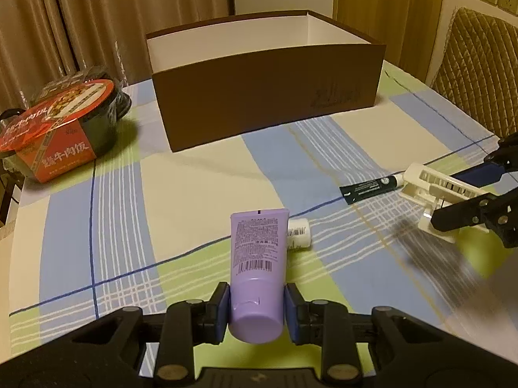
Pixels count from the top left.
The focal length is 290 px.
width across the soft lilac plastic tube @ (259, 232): 2.9 centimetres
